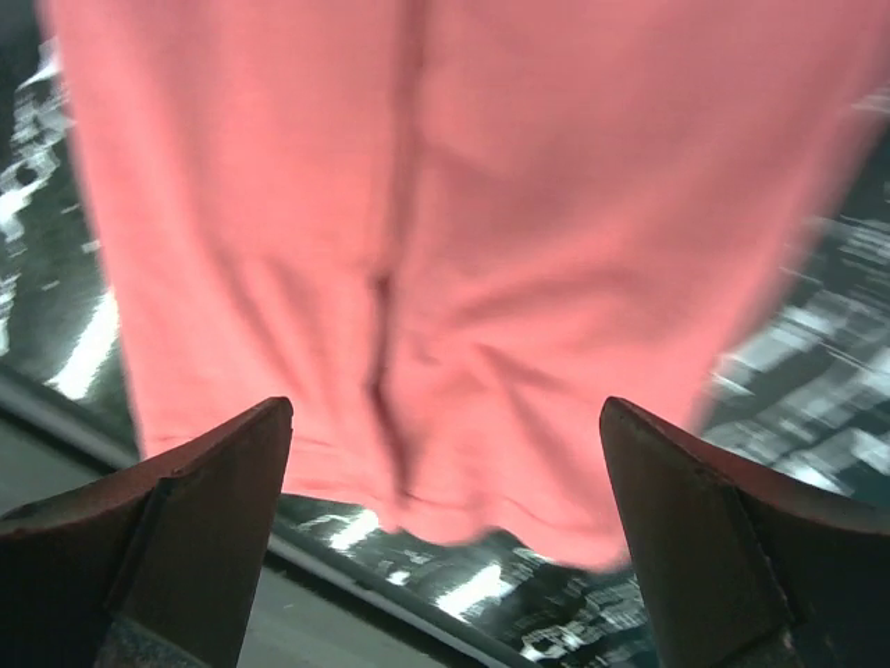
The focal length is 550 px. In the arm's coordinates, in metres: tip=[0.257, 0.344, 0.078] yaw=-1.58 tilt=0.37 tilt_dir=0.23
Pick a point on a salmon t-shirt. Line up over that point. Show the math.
Salmon t-shirt: at (447, 223)
Where the gripper would land: (462, 305)
Error right in the image ≈ -0.006 m
Error up in the image ≈ 0.031 m
Image right, in the arm's axes = (cos(yaw), sin(yaw)) = (cos(-1.58), sin(-1.58)) = (-0.009, -1.000)
Image up, in the arm's axes = (-sin(yaw), cos(yaw)) = (1.000, -0.009)
Move = error right × image right + error up × image up = -0.006 × (-0.009, -1.000) + 0.031 × (1.000, -0.009) = (0.031, 0.006) m
Goal = tip + move = (0.257, 0.344) + (0.031, 0.006) = (0.288, 0.350) m
Length of the move = √(0.031² + 0.006²) = 0.032 m
Lined up before the move (within 0.02 m)? 0.032 ≥ 0.02, so no
